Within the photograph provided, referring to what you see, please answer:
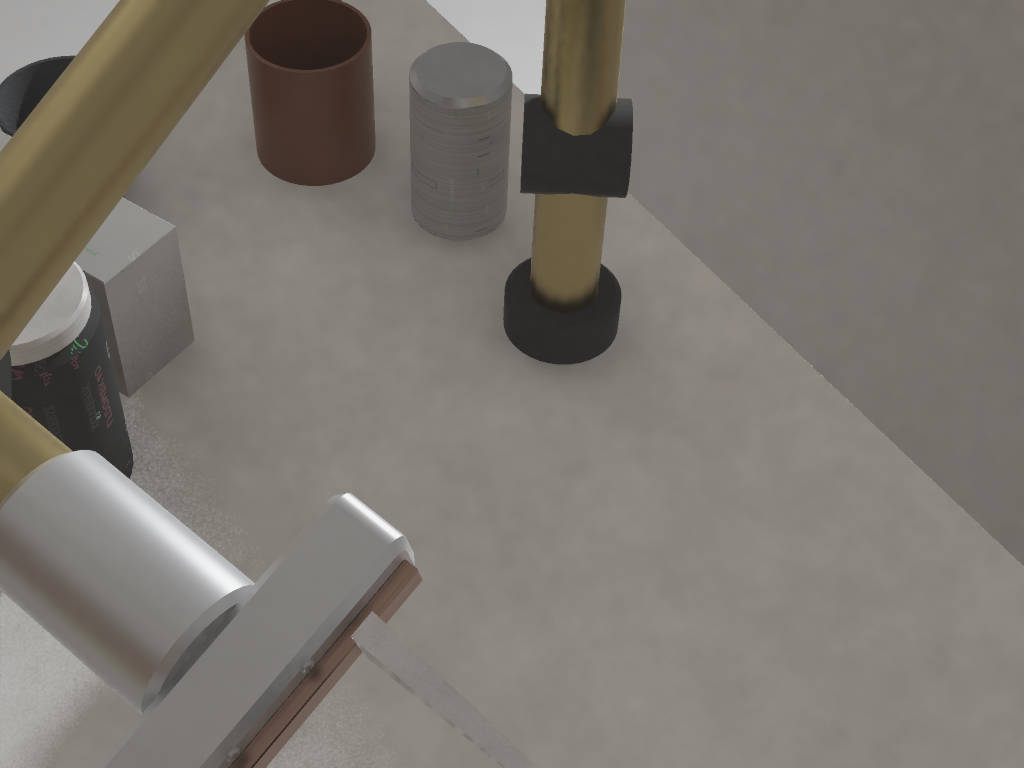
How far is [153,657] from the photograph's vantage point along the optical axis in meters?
0.486

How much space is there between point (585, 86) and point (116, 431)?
32.6 cm

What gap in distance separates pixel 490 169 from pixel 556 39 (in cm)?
18.6

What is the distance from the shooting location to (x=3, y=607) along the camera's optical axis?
2.916 ft

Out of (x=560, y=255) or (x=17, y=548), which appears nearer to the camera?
(x=17, y=548)

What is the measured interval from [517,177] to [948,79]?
1.118ft

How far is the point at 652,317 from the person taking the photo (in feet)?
3.456

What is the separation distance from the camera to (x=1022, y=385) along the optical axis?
4.194 ft

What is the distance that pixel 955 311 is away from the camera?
1.310m

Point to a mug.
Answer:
(317, 104)

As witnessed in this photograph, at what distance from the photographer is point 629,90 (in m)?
1.587

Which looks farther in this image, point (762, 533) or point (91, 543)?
point (762, 533)

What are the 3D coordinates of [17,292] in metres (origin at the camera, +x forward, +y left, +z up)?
(0.553, 0.170, 0.032)

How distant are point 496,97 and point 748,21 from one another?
0.448m

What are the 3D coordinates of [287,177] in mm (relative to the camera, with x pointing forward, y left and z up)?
(1125, 157, 145)

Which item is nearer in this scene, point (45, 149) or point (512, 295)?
point (45, 149)

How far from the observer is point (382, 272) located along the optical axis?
107.2 centimetres

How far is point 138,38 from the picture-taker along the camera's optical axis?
1.893ft
